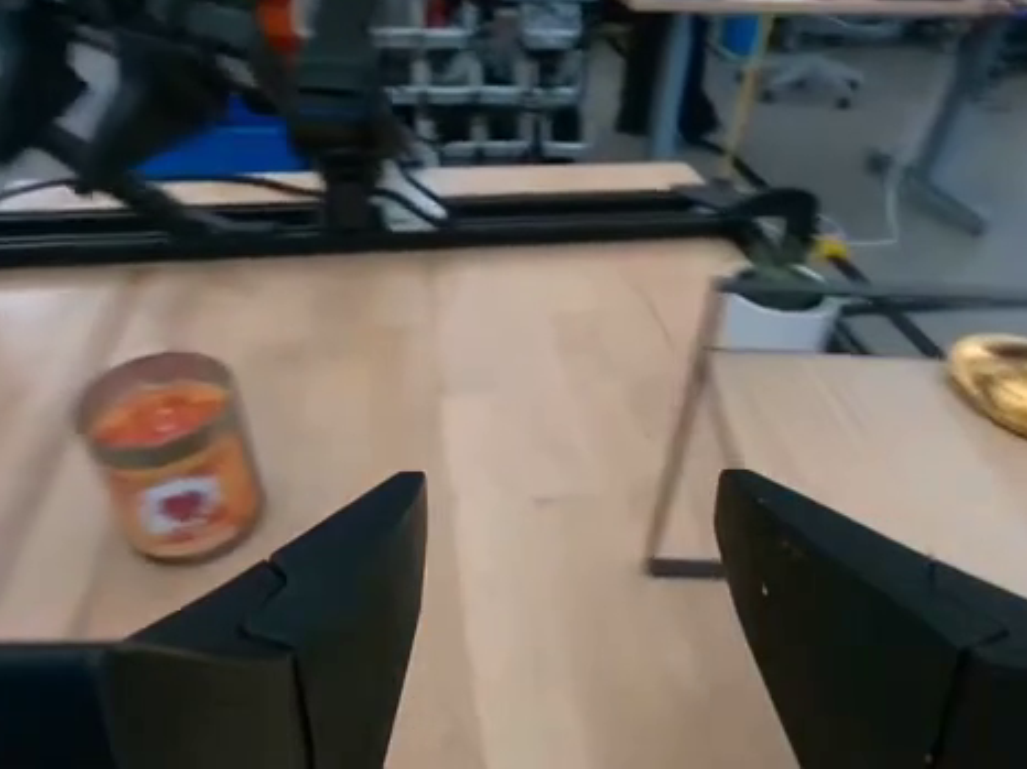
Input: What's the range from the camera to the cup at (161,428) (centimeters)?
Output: About 35.8 cm.
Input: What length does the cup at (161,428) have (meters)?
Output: That's around 0.112 m.
